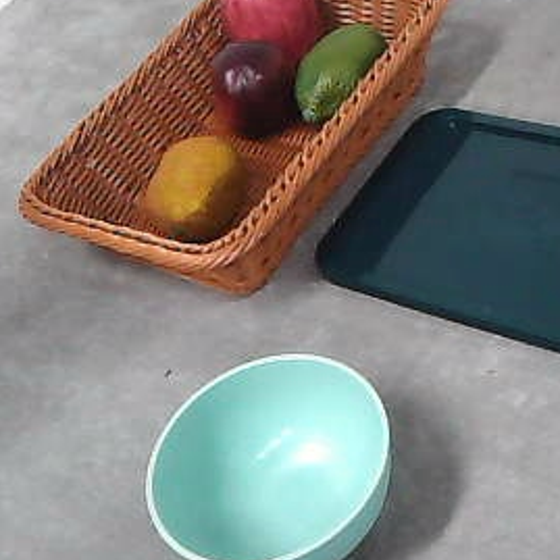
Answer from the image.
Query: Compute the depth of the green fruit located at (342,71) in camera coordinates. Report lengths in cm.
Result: Seen from the camera, the green fruit located at (342,71) lies at a depth of 61.6 centimetres.
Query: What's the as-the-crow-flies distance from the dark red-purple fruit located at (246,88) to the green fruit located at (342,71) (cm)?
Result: The straight-line distance between the dark red-purple fruit located at (246,88) and the green fruit located at (342,71) is 6.7 centimetres.
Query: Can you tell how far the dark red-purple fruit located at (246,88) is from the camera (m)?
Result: The dark red-purple fruit located at (246,88) is at a depth of 0.631 metres.
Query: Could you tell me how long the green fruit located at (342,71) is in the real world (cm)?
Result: In the real world, the longest dimension of the green fruit located at (342,71) is about 7.5 centimetres.
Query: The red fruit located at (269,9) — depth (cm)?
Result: Along the camera's viewing axis, the red fruit located at (269,9) is 66.1 centimetres out.
